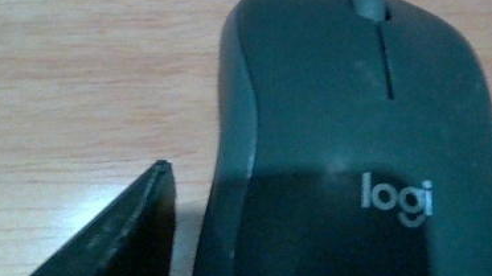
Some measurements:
Input: Tell me if the tool tip is pointed at the mouse at (356, 86) with no more than 0.04 metres of miss.
1: No
2: Yes
Output: 2: Yes
Input: What depth does the camera see the mouse at (356, 86) at?
1: 0.135 metres
2: 0.094 metres
3: 0.046 metres
4: 0.066 metres
Output: 2: 0.094 metres
